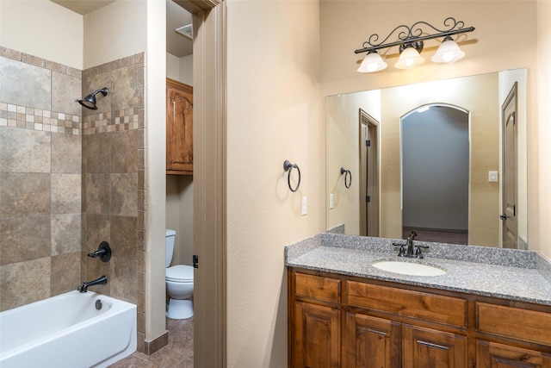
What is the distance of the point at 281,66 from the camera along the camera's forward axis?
1.74 meters

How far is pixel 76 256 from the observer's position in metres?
2.45

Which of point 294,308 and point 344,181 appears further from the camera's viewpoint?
point 344,181

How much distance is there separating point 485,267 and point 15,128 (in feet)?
10.1

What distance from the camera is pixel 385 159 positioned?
6.82 ft

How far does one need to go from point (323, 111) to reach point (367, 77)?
0.37 m

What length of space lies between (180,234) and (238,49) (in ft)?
8.40

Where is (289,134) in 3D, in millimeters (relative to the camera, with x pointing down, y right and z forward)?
(-296, 84, 1815)

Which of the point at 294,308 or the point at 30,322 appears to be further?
the point at 30,322

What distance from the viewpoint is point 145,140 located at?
2107mm

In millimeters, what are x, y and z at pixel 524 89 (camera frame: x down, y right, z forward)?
(-509, 1341, 1648)

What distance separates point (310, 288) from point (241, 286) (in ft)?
1.59

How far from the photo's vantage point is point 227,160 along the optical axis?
1.32 metres

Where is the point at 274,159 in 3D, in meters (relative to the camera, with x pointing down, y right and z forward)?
(-0.13, -0.01, 1.65)

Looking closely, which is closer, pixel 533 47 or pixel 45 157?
pixel 533 47

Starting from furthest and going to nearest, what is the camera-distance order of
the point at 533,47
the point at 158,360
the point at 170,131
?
the point at 170,131
the point at 158,360
the point at 533,47

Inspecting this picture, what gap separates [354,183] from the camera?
7.10 ft

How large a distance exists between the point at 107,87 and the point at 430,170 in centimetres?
237

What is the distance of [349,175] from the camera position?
7.14 feet

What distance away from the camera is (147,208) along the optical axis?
2.09 m

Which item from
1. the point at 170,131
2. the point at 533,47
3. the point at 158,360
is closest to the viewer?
the point at 533,47

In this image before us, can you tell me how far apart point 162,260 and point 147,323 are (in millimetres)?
423

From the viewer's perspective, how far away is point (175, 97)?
3012mm
